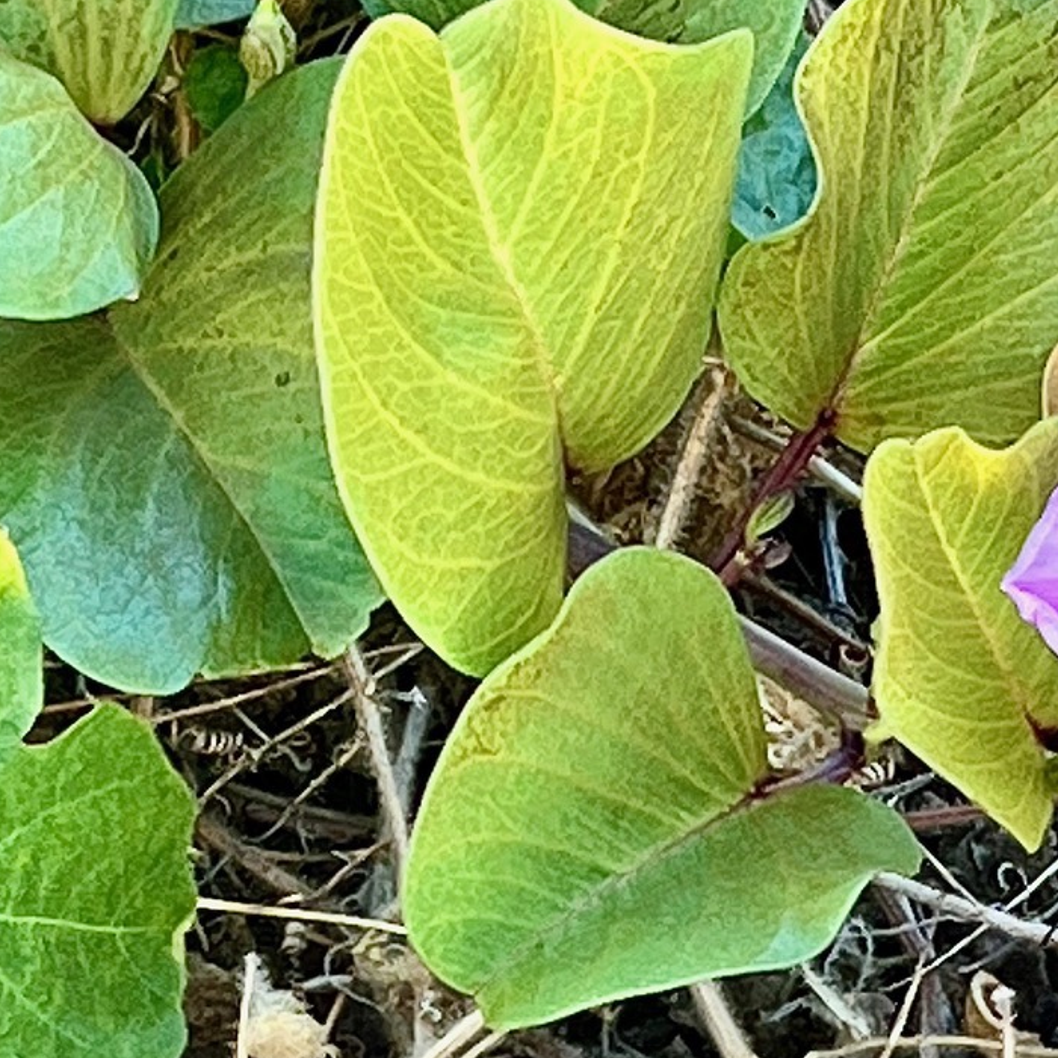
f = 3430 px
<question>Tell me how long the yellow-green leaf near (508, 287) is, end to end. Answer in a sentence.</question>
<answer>Based on the photo, the length of the yellow-green leaf near (508, 287) is estimated at 7.0 cm.</answer>
